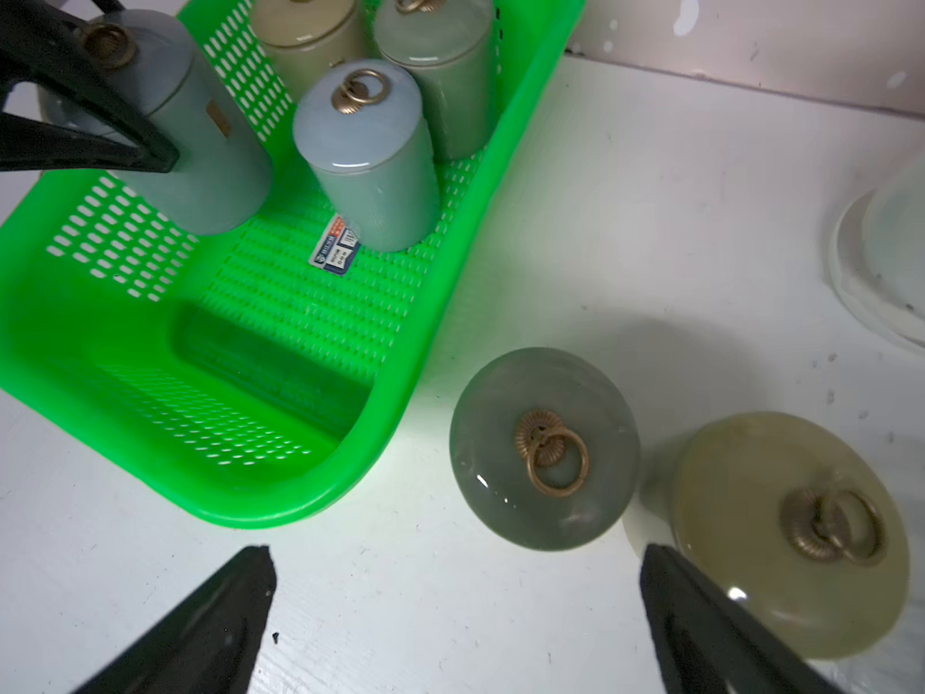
Q: left or right of the jaws: the yellow canister located at [791, 529]
A. left B. right
A: B
Q: left or right of the jaws: the grey canister located at [196, 150]
A. left B. right
A: A
Q: left or right of the jaws: the olive canister located at [544, 447]
A. left B. right
A: B
Q: What's the remaining forward stroke to the olive canister located at [544, 447]?
A. 5.7 cm B. 3.1 cm C. 0.9 cm D. 1.6 cm
A: A
Q: wrist view, fingers at the grey canister located at [196, 150], up or down?
A. down B. up
A: B
Q: How far forward along the gripper's axis does the grey canister located at [196, 150] sit relative to the gripper's fingertips?
A. 49.0 cm B. 16.8 cm C. 28.7 cm D. 9.9 cm
A: B
